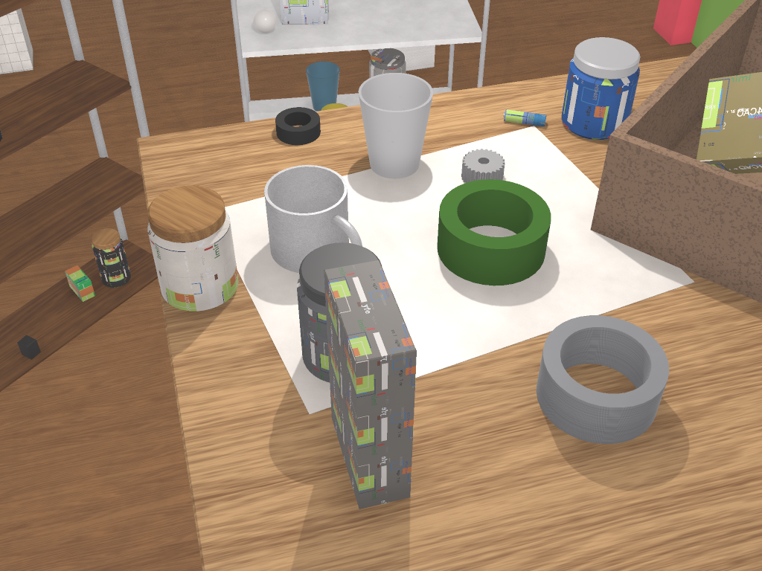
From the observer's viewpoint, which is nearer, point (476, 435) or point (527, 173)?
point (476, 435)

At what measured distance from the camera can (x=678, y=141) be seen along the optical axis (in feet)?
3.532

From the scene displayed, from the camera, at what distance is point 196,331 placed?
2.826 ft

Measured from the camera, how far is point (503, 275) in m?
0.899

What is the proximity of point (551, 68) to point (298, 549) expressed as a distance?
8.545ft

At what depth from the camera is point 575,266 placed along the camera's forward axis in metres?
0.929

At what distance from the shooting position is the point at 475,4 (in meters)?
3.388

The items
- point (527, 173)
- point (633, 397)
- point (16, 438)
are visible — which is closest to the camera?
point (633, 397)

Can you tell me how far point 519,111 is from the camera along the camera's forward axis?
1.141 metres

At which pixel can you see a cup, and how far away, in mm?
[395,128], 980 mm

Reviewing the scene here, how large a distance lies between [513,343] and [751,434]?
217mm

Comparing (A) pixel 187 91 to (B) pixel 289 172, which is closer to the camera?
(B) pixel 289 172

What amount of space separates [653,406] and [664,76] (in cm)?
60.3

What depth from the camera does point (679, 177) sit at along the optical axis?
86.9 cm

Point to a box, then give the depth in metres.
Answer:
[370,381], 0.619 metres

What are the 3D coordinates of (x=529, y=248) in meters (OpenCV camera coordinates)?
(0.144, -0.036, 0.886)

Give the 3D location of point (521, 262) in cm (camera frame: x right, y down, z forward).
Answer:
(13.7, -2.2, 89.4)

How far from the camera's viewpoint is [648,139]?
96.6 centimetres

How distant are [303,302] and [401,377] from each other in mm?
164
